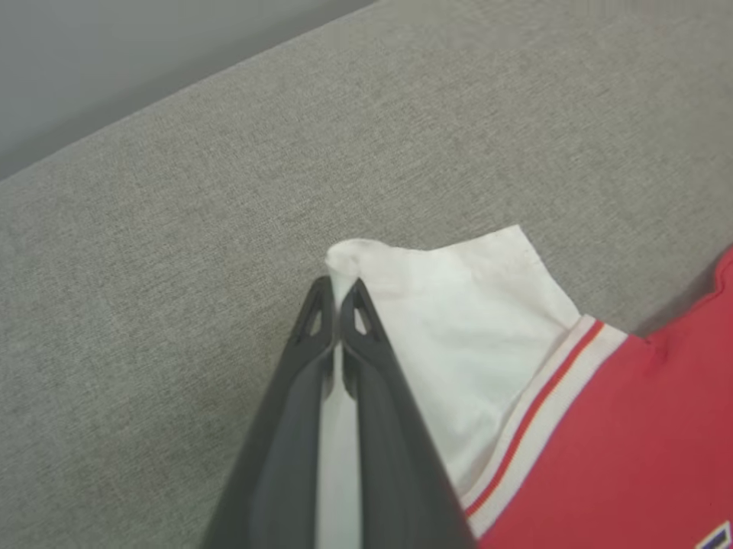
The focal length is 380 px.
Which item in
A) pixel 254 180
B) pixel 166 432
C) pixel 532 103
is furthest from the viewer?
pixel 532 103

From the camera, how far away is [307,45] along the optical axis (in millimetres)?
158

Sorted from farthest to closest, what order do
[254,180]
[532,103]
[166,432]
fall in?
[532,103] > [254,180] > [166,432]

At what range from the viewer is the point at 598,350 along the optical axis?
0.14 m

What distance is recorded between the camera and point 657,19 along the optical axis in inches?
7.36

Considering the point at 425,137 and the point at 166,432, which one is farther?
the point at 425,137

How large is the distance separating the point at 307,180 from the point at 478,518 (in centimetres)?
13.0

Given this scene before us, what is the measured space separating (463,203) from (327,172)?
0.05m

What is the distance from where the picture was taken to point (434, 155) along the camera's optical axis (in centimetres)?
15.0

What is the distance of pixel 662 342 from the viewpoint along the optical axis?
14.6 cm

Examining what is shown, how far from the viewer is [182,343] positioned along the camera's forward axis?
0.12 metres

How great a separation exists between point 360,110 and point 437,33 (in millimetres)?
55

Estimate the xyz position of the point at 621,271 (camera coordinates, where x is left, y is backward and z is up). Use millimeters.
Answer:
(-97, -151, 1)

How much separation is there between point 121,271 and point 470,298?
0.414ft

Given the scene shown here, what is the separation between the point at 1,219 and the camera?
0.406ft

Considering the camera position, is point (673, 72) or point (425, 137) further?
point (673, 72)

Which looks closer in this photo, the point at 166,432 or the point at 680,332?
the point at 166,432

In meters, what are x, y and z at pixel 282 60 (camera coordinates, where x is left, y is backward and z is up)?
(0.036, -0.154, 0.093)

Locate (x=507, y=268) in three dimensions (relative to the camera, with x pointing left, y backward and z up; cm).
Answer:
(-5.2, -14.4, 0.3)

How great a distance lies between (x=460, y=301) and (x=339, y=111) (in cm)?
8.9

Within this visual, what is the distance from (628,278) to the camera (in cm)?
15.1

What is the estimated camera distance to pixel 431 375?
0.14 m

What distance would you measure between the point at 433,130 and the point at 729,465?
163 mm
